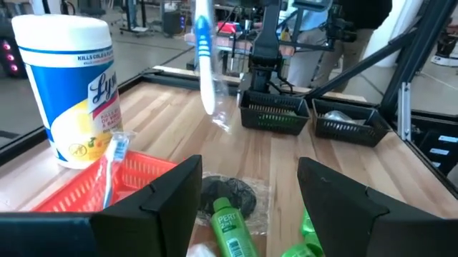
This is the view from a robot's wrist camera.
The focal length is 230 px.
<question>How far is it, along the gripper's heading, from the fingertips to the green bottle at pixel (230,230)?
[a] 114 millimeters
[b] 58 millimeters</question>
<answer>a</answer>
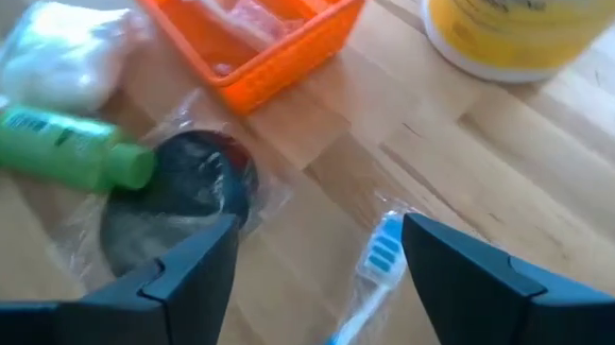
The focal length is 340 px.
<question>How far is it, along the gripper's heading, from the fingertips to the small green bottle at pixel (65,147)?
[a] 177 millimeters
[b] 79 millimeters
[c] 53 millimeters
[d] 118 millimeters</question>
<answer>b</answer>
